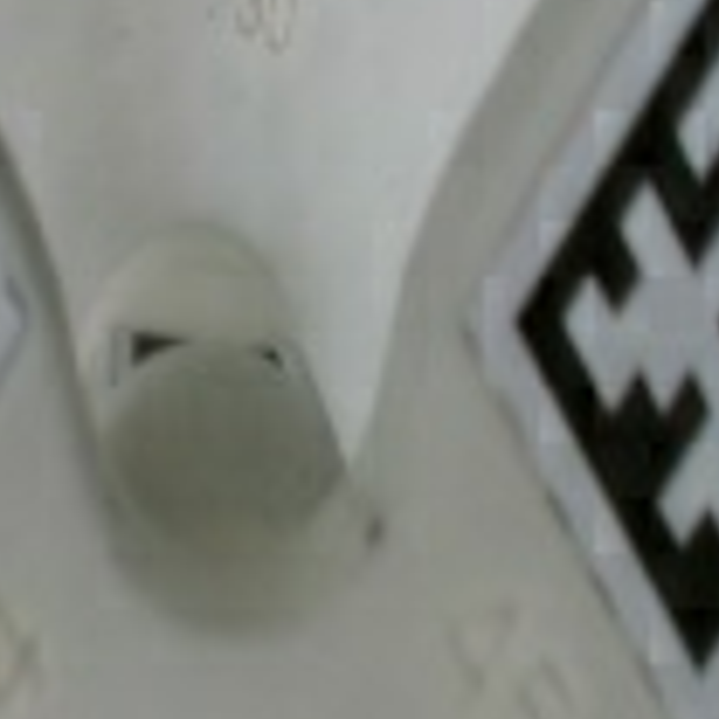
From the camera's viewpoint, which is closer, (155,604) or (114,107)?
(155,604)

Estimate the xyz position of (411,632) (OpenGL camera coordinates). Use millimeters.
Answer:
(3, -10, -75)

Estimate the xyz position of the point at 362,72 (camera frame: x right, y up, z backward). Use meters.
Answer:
(0.000, 0.026, -0.179)

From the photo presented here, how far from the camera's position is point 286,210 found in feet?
0.59

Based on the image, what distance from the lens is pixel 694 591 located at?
3.11 inches

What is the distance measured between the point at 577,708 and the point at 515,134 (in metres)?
0.02

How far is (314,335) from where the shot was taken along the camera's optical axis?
0.18 m

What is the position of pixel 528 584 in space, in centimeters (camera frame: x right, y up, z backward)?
(1.1, -0.9, -7.6)

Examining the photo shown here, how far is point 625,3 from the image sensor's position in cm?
7.5

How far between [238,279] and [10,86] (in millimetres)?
40

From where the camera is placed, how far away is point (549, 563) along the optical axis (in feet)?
0.25

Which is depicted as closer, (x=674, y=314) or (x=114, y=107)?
(x=674, y=314)

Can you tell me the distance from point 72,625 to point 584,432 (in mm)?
35

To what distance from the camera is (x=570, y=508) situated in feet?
0.25

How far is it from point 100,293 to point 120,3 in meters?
0.03

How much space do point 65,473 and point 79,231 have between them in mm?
109

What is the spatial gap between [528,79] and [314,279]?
0.11 m

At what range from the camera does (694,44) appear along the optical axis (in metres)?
0.08

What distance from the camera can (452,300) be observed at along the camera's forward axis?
0.243 feet

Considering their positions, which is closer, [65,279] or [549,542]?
[549,542]

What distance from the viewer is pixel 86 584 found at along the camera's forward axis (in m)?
0.07
